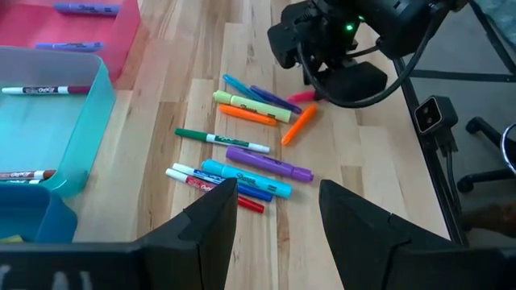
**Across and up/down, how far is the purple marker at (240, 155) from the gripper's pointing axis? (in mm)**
Left: 36mm, down: 75mm.

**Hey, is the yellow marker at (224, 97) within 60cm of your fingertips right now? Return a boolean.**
True

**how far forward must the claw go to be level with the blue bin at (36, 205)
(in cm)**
~16.3cm.

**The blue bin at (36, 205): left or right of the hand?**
Left.

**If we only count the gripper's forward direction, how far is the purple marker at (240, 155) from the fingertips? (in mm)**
~230mm.

